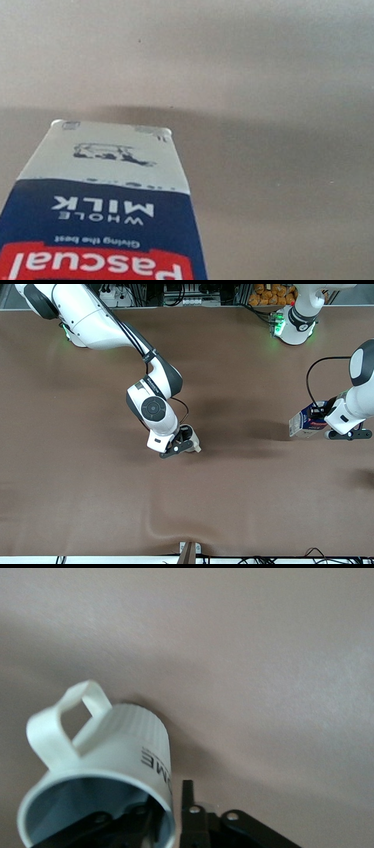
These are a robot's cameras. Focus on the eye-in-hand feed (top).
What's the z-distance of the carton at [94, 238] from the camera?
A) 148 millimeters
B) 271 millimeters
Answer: A)
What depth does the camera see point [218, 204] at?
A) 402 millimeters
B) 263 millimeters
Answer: A)
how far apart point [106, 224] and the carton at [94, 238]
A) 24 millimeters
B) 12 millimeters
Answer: B)
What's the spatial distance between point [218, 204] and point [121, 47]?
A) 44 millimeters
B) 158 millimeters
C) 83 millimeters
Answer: B)
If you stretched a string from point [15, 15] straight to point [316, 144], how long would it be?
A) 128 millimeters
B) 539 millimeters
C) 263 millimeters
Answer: C)
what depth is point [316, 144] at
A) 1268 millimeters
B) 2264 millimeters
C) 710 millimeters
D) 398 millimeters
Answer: D)
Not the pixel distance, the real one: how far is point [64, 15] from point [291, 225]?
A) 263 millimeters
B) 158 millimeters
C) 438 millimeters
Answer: A)
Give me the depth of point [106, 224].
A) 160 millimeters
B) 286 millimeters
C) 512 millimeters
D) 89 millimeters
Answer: A)
